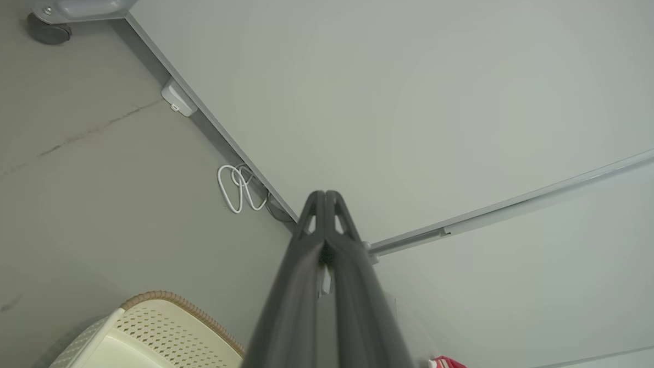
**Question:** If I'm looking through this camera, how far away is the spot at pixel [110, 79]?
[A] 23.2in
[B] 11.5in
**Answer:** A

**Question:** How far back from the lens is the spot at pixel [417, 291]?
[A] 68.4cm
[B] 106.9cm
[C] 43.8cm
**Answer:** B

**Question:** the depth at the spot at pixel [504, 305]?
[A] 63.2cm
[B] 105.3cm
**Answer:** B

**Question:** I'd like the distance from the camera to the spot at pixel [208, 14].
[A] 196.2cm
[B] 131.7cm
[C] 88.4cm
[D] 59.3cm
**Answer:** D

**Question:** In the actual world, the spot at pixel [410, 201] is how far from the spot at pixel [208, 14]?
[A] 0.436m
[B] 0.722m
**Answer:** B

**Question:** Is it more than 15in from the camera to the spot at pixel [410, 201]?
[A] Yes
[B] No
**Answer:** A

